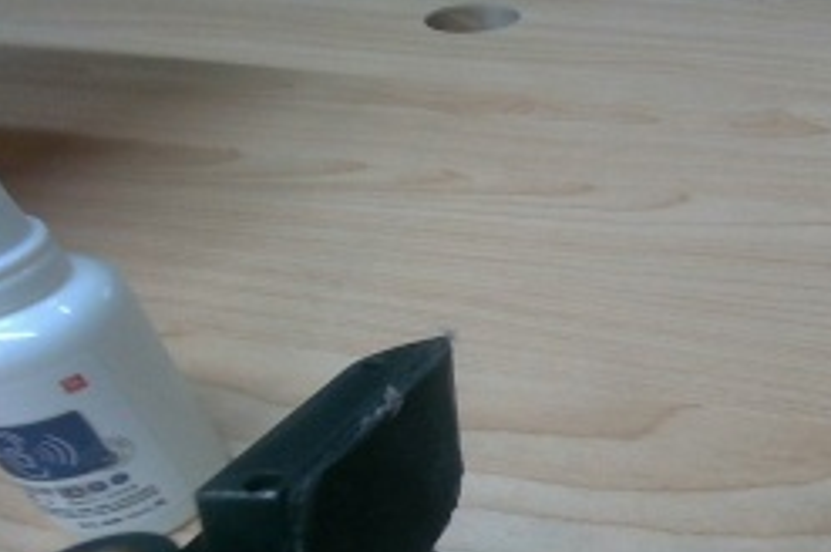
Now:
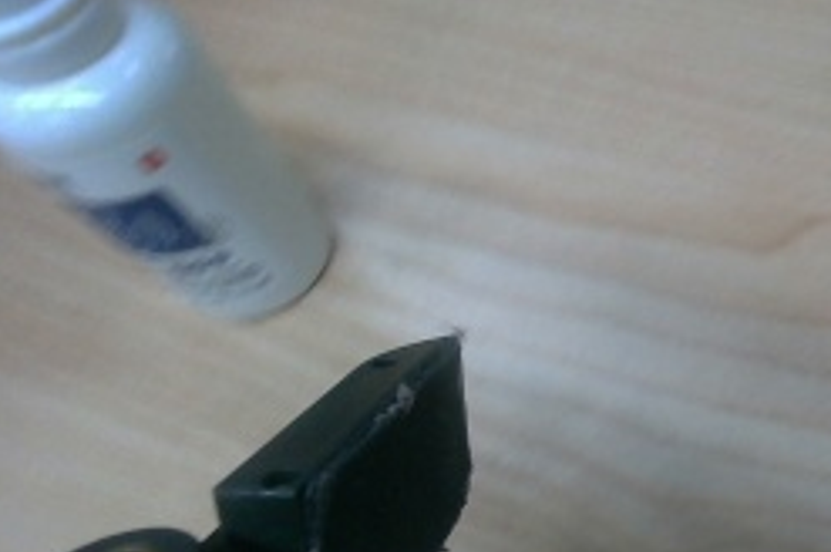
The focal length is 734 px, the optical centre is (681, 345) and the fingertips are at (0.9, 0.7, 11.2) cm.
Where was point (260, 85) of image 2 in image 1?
[168, 339]
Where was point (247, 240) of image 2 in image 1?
[146, 463]
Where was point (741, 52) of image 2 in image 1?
[600, 287]
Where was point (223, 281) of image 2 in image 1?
[113, 505]
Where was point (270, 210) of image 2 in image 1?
[174, 434]
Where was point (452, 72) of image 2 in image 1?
[349, 319]
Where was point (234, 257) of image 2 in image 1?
[130, 480]
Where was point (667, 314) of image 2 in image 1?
[551, 498]
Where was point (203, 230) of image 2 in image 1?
[103, 454]
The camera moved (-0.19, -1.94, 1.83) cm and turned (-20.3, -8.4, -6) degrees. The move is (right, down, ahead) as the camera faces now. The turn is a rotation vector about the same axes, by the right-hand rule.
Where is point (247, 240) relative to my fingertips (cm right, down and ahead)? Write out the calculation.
Match in image 1: (146, 463)
Lens distortion: small
Corrected for the turn = (146, 463) rotated by (20.3, 8.4, 6) degrees = (293, 153)
Shift in y = 153 - 240 = -87 px
Pixels from centre = 153 - 345 = -192 px
Depth = (focal length * move down - pixels from centre * move ahead) / shift = (734 * (-1.94) - (-192) * 1.83) / (-87) = (-1423.96 - (-351.36)) / (-87) = -1072.6 / (-87) = 12.3 cm
Right of the camera = (x - centre x) * depth / focal length = (247 - 681) * 12.3 / 734 = -7.3 cm
Down from the camera = (y - centre y) * depth / focal length = (240 - 345) * 12.3 / 734 = -1.8 cm
Offset = (right, down, depth) - fingertips = (-7.3, -1.8, 12.3) - (0.9, 0.7, 11.2) = (-8.2, -2.5, 1.1) cm
Would the fingertips close on that exact spot? no
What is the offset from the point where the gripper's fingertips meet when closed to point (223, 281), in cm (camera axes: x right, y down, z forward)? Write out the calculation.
Match in image 1: (113, 505)
Lens distortion: small
Corrected for the turn = (113, 505) rotated by (20.3, 8.4, 6) degrees = (270, 190)
Shift in y = 190 - 281 = -91 px
Pixels from centre = 190 - 345 = -155 px
Depth = (focal length * move down - pixels from centre * move ahead) / shift = (734 * (-1.94) - (-155) * 1.83) / (-91) = (-1423.96 - (-283.65)) / (-91) = -1140.31 / (-91) = 12.5 cm
Right of the camera = (x - centre x) * depth / focal length = (223 - 681) * 12.5 / 734 = -7.8 cm
Down from the camera = (y - centre y) * depth / focal length = (281 - 345) * 12.5 / 734 = -1.1 cm
Offset = (right, down, depth) - fingertips = (-7.8, -1.1, 12.5) - (0.9, 0.7, 11.2) = (-8.7, -1.8, 1.3) cm
Would the fingertips close on that exact spot? no
